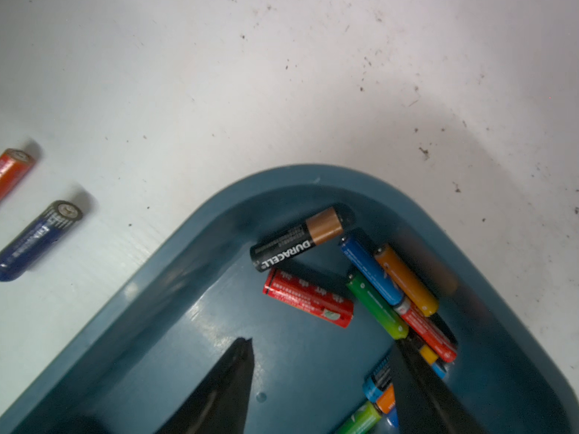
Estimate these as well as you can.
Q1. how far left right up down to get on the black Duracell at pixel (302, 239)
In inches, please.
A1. left 0.3; up 0.8

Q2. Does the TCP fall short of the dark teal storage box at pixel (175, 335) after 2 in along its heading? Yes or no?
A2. no

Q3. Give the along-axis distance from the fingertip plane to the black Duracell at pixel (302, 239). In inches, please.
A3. 1.8

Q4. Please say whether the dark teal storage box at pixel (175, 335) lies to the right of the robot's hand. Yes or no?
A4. no

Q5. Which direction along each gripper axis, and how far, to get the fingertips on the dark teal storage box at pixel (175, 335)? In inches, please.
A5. left 3.1; down 1.3; forward 1.3

